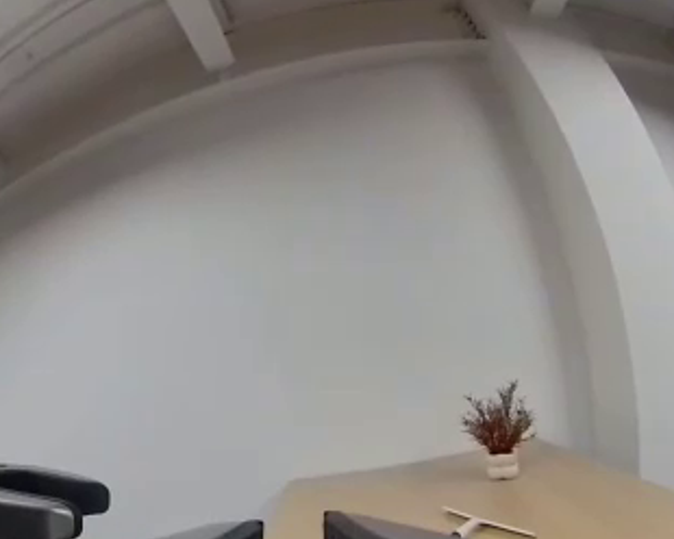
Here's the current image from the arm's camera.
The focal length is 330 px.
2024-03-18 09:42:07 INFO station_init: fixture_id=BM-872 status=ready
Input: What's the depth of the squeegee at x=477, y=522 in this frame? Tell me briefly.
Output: Roughly 0.59 m from the viewpoint.
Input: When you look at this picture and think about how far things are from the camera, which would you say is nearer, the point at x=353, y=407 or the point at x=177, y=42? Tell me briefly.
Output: The nearer one is the point at x=353, y=407.
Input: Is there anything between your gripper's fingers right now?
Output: No, nothing
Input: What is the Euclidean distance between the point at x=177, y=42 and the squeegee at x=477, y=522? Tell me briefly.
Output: roughly 2.52 m
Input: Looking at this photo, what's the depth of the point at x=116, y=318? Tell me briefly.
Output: It's about 1.35 m away.
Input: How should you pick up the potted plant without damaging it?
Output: Grip it gently by the pale pot rather than the dry, delicate stems, and keep it upright.
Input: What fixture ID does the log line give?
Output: BM-872
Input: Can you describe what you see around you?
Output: I see a light wood-coloured tabletop with a small pale pot of reddish-brown dried sprigs and a white T-shaped tool like a squeegee on it. Behind it is a large plain white wall with a pillar on the right and beams overhead. Dark gripper parts show along the bottom edge, and another dark object is at the lower left.
